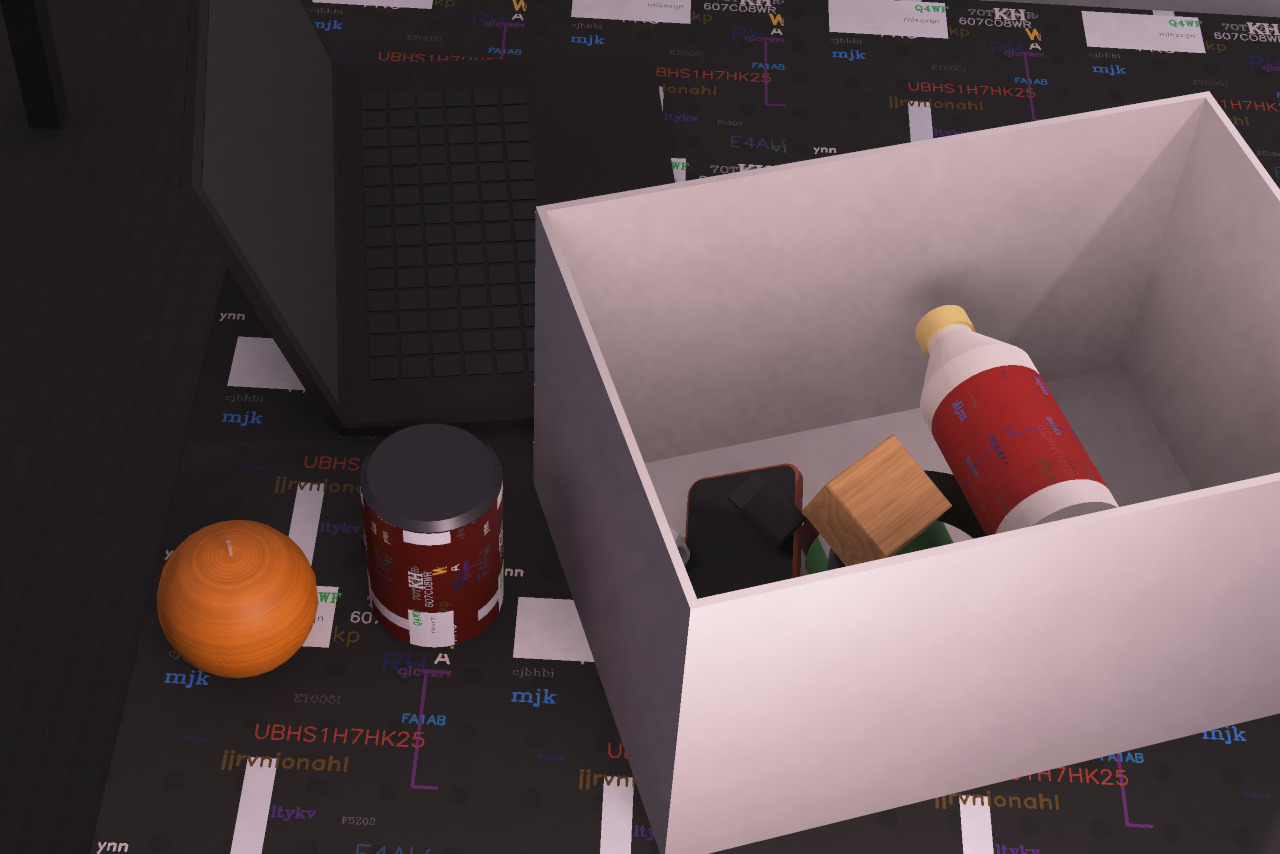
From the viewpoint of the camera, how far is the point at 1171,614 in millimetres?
1035

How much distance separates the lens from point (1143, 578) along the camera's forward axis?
1001 millimetres

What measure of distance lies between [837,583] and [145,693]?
41.1cm

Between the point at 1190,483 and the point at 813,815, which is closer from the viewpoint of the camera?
the point at 813,815

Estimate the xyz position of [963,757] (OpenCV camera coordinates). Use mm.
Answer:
(166, 169, 1082)

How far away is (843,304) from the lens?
1.190 metres

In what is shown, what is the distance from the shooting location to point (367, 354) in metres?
1.280

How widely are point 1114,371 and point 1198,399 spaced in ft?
0.310

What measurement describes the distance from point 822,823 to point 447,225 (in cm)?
48.0

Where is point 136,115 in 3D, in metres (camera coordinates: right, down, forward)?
(-0.669, -0.414, 2.806)

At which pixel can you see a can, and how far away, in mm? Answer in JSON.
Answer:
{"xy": [433, 534], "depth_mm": 1075}

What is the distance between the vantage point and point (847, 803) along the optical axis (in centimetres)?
108.3

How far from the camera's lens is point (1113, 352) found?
129.9cm

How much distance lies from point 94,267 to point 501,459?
1511 mm

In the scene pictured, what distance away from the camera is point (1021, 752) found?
109.7cm

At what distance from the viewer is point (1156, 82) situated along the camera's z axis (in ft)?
4.927

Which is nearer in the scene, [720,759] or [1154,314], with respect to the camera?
[720,759]

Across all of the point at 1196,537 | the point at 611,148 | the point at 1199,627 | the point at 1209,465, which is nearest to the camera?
the point at 1196,537
